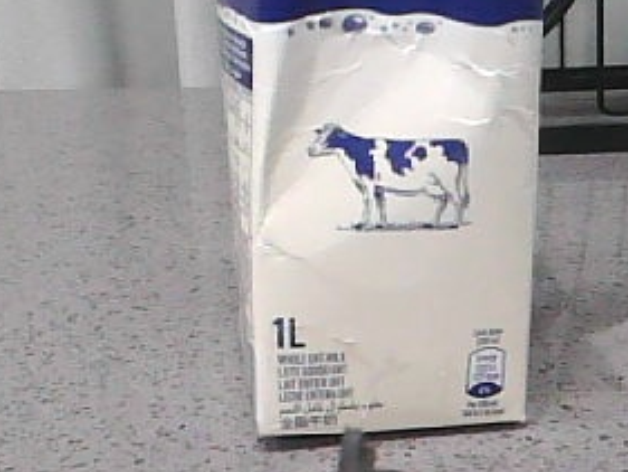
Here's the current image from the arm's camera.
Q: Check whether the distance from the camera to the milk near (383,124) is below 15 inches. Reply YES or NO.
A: YES
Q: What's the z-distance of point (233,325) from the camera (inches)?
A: 14.5
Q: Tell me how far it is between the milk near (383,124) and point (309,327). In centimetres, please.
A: 5.5
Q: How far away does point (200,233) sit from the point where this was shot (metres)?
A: 0.458
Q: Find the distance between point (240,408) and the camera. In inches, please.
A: 12.4
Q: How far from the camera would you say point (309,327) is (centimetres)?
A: 27.8
